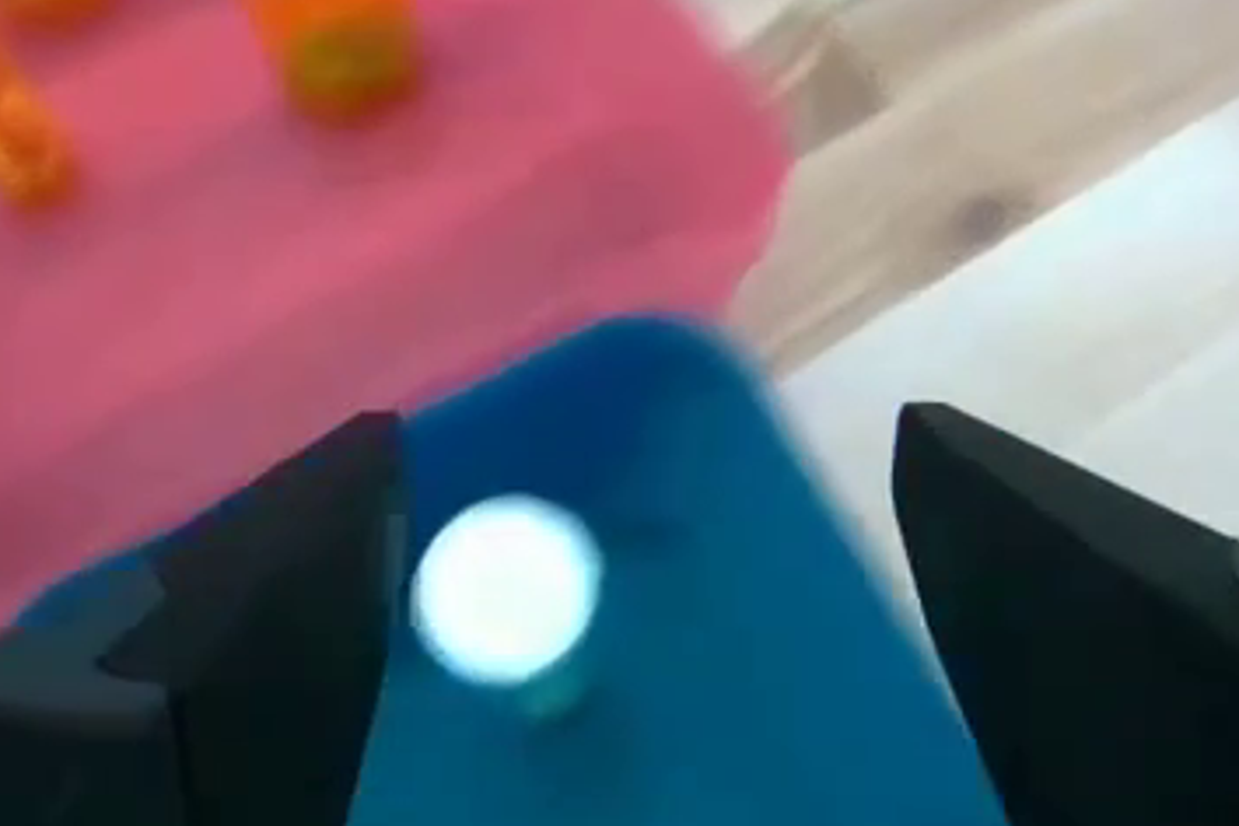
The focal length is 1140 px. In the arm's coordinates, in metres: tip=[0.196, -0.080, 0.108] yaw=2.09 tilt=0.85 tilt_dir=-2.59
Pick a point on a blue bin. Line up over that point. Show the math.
Blue bin: pixel (509, 593)
Going straight down, the gripper lands at: (618, 674)
Offset right in the picture ≈ -0.016 m
Offset up in the picture ≈ 0.001 m
Picture right, in the arm's axes = (cos(yaw), sin(yaw)) = (cos(2.09), sin(2.09)) = (-0.496, 0.868)
Picture up, in the arm's axes = (-sin(yaw), cos(yaw)) = (-0.868, -0.496)
Move = offset right × picture right + offset up × picture up = -0.016 × (-0.496, 0.868) + 0.001 × (-0.868, -0.496) = (0.007, -0.014) m
Target = tip + move = (0.196, -0.080) + (0.007, -0.014) = (0.203, -0.094) m
Length of the move = √(0.007² + (-0.014)²) = 0.016 m
Already lined up (within 0.02 m)? 0.016 < 0.02, so yes
